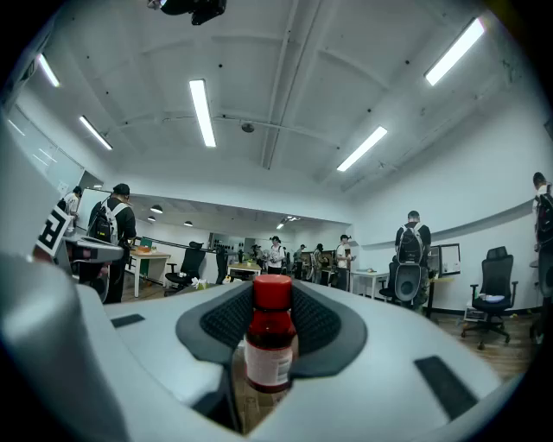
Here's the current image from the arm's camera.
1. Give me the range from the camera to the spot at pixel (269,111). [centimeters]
191.1
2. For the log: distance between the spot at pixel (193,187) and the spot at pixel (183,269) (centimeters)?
197.4
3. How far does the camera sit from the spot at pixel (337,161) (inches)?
113.4
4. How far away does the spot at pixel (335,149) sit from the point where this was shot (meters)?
2.656
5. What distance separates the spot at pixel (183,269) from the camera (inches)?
88.1
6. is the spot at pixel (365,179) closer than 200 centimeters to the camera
no
